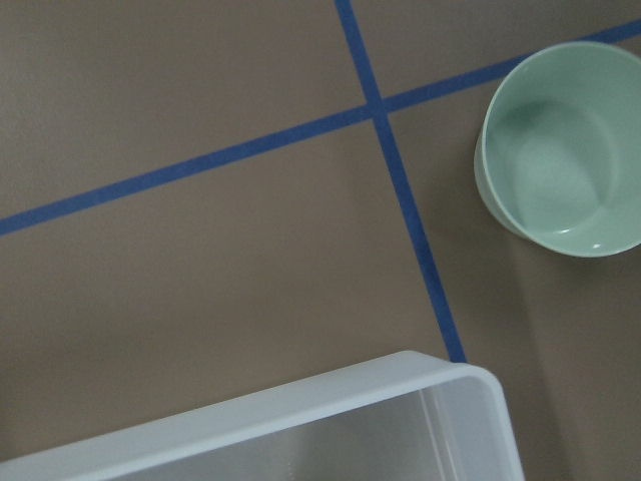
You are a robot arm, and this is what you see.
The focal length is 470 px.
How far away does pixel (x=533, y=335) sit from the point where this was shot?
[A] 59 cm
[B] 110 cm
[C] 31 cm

[C]

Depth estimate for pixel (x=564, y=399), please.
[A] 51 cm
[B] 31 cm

[B]

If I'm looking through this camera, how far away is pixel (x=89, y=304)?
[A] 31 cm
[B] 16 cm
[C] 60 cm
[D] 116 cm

[A]

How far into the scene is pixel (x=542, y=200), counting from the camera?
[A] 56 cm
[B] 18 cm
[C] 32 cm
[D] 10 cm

[C]

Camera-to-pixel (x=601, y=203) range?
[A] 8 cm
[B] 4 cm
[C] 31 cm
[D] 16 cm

[C]

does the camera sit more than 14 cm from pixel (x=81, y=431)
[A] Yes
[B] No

[A]

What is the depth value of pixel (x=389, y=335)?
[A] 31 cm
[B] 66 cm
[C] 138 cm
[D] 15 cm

[A]

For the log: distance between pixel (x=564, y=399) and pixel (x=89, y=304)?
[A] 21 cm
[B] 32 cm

[B]

